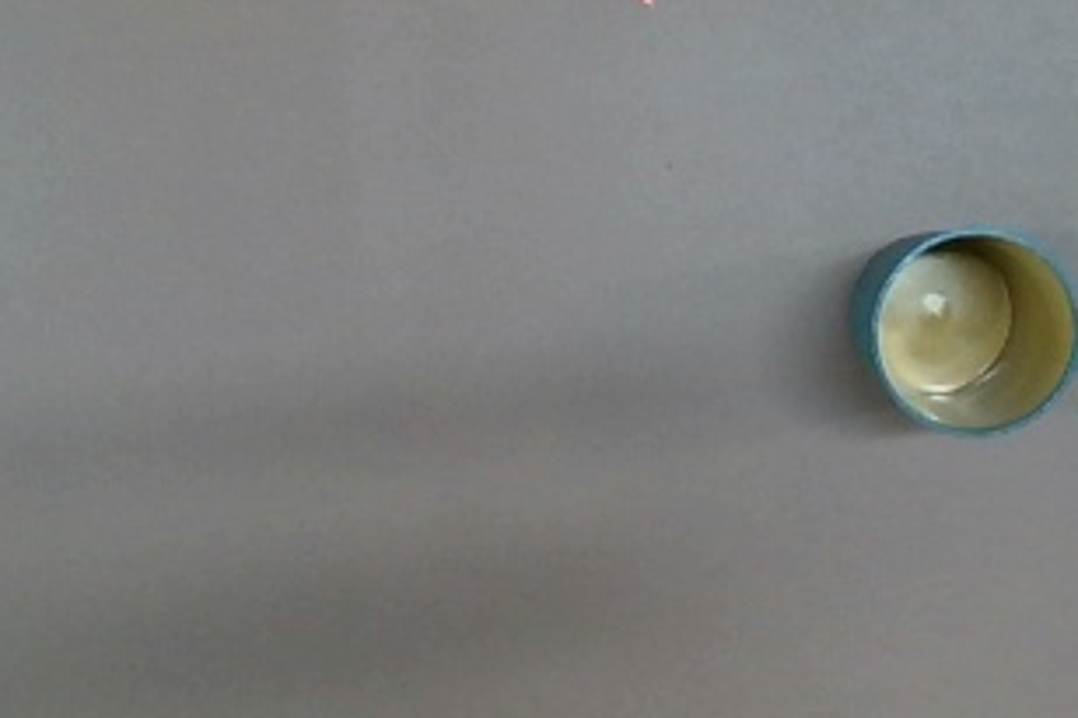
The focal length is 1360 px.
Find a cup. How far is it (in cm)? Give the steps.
Pixel: (974, 334)
Edges: (933, 233), (1033, 418)
Size in the image = sqrt((1033 - 933)^2 + (418 - 233)^2) = 210 px
Real size ≈ 9.5 cm
Distance from the camera = focal length * real size / size in the image = 1360 * 9.5 / 210 = 61.5 cm
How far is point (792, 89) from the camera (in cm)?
61.3
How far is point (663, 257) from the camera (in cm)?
62.5
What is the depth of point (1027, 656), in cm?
64.5
